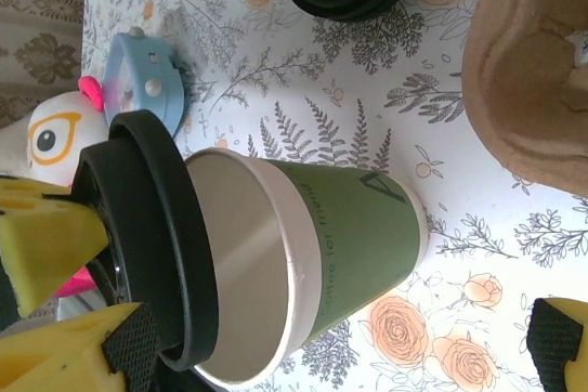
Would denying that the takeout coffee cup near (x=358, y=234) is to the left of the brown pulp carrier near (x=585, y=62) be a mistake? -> yes
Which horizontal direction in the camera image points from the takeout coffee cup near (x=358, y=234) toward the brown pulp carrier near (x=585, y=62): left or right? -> right
